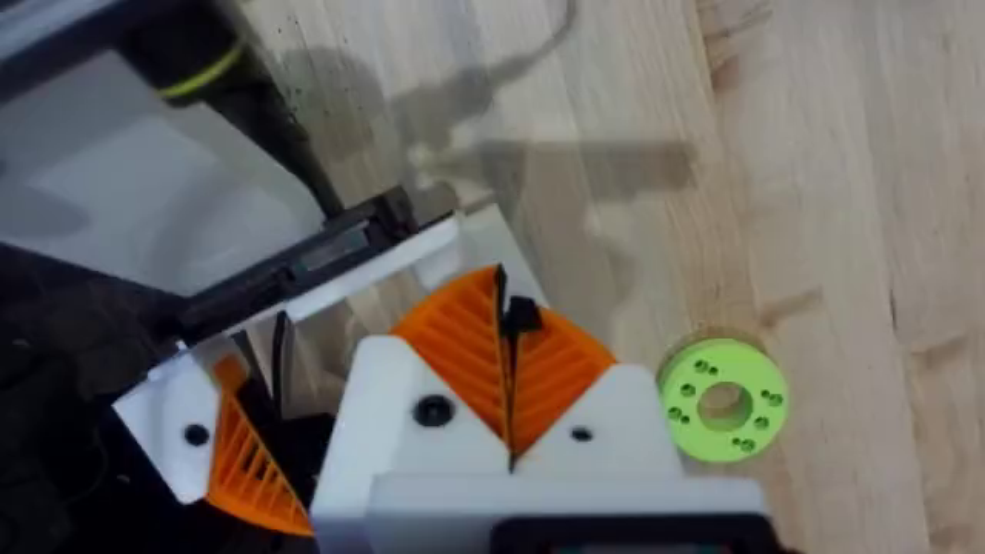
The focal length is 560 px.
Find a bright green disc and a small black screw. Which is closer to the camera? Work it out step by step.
Bright green disc: at (719, 367), depth ≈ 38.3 cm
Small black screw: at (436, 408), depth ≈ 14.3 cm
Comparison: 14.3 < 38.3
Closer to the camera: small black screw
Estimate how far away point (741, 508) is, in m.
0.10
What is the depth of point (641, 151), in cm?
37.5
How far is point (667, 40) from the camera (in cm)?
36.0
